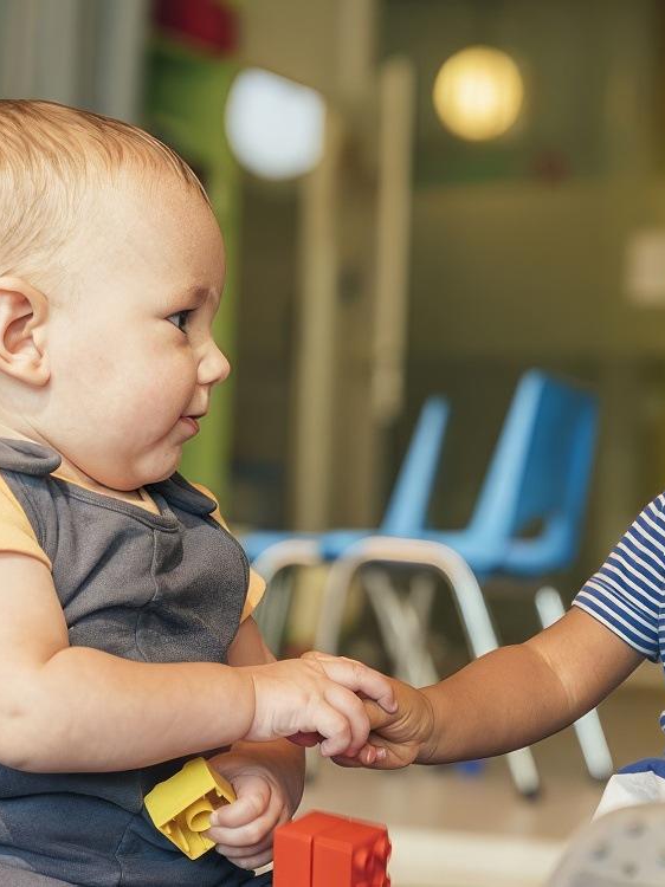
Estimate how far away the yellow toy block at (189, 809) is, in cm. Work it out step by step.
Endpoints: (156, 784), (214, 847)
Real size ≈ 4.2 cm
Size in pixels = sqrt((214 - 156)^2 + (847 - 784)^2) = 86 px
Focal length ≈ 1450 px
Distance from the camera = focal length * real size / size in pixels = 1450 * 4.2 / 86 = 70.8 cm
